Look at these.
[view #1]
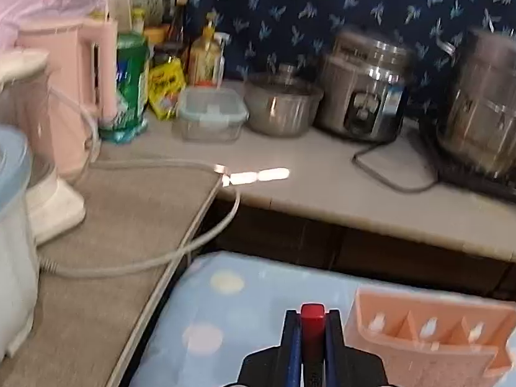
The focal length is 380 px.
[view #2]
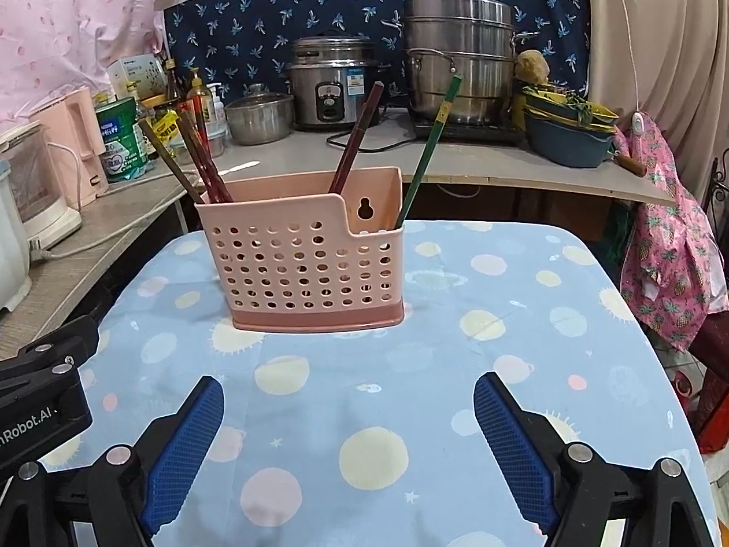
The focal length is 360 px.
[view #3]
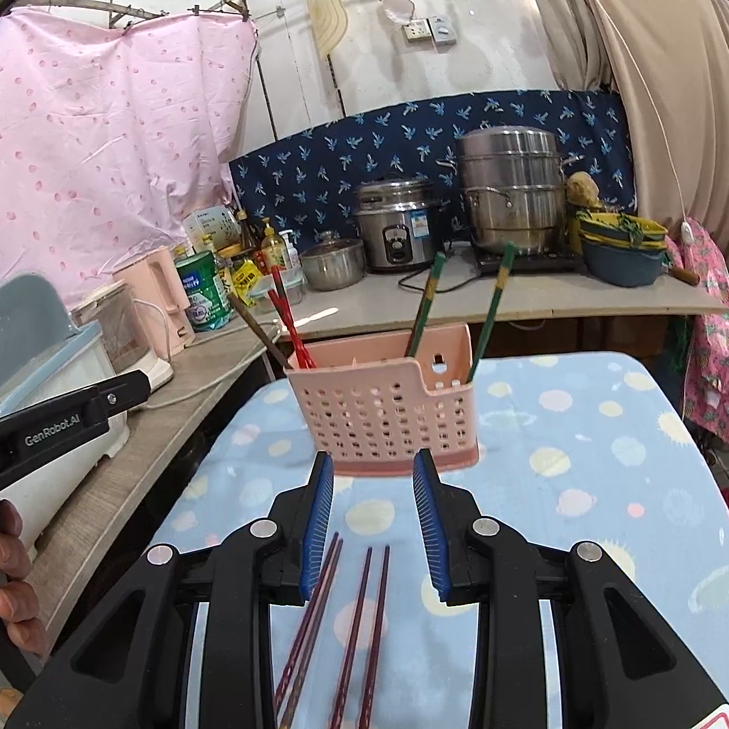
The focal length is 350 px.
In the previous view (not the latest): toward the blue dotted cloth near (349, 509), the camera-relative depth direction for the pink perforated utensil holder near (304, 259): closer
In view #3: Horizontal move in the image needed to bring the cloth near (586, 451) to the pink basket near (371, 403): left.
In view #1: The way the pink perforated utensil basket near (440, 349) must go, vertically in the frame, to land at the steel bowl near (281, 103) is up.
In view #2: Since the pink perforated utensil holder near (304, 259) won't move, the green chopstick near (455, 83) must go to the left in the image to meet it.
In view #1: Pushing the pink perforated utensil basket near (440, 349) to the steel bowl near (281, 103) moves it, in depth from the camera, farther
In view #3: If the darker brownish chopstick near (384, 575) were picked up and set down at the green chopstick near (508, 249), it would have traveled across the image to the right.
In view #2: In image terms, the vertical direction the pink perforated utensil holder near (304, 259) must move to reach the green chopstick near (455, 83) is up.
